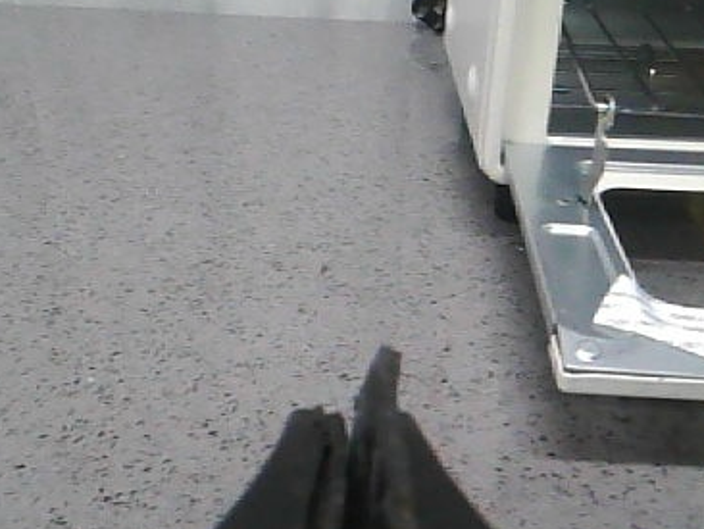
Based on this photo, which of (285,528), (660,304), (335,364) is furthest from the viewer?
(335,364)

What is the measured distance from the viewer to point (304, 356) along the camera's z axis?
12.75 inches

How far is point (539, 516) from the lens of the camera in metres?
0.258

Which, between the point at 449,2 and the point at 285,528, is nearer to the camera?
the point at 285,528

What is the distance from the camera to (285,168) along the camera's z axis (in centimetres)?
48.0

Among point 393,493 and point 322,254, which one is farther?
point 322,254

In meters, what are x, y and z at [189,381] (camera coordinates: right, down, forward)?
(-0.053, 0.038, 0.309)

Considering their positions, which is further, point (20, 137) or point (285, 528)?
point (20, 137)

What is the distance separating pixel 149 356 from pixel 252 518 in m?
0.238

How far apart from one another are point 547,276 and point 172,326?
0.134m

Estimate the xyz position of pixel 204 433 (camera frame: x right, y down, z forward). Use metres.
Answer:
(-0.044, 0.051, 0.285)

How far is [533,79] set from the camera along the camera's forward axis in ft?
1.265

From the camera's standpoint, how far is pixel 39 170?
1.527 feet

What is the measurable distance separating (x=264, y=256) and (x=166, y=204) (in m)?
0.070

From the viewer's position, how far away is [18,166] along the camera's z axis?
46.9 cm

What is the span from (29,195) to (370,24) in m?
0.397

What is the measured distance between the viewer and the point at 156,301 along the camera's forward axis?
35.5 cm

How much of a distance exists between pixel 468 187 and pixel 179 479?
24.5cm

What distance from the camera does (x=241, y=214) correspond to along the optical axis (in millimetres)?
428

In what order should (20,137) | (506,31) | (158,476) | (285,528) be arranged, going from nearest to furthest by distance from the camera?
(285,528) < (158,476) < (506,31) < (20,137)

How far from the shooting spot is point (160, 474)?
269mm

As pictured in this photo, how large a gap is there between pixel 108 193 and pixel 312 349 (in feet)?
0.537

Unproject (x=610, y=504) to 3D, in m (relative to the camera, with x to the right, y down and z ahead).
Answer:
(0.072, 0.067, 0.263)
